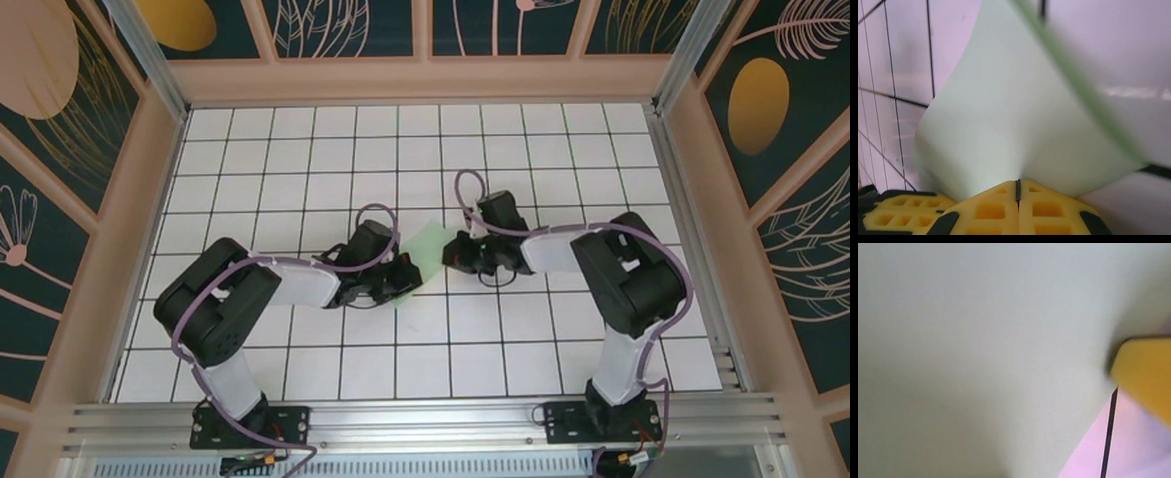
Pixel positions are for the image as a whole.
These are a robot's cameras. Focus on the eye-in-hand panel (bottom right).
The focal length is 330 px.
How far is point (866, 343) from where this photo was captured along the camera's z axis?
60mm

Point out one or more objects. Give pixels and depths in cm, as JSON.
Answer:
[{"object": "paper", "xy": [953, 334], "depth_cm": 7.3}]

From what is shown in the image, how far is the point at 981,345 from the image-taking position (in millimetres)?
79

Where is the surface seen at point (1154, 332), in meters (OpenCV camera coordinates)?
(0.058, -0.012, 0.140)

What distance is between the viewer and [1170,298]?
146 millimetres

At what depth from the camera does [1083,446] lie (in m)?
0.12

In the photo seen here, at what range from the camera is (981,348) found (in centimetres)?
7.9

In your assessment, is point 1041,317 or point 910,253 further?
point 1041,317

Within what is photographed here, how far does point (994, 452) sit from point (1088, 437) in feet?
0.15

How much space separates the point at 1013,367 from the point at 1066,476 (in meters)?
0.05

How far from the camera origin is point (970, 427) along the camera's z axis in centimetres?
7.9

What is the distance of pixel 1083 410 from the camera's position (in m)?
0.11

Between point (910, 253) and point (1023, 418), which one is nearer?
point (910, 253)

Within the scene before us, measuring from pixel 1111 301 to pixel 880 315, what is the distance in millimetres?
80

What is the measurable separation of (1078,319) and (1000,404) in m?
0.04

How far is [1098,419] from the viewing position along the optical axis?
0.12m

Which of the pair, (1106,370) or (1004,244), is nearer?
(1004,244)

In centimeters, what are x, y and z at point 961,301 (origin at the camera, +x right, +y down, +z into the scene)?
(-1.2, -1.3, 7.4)
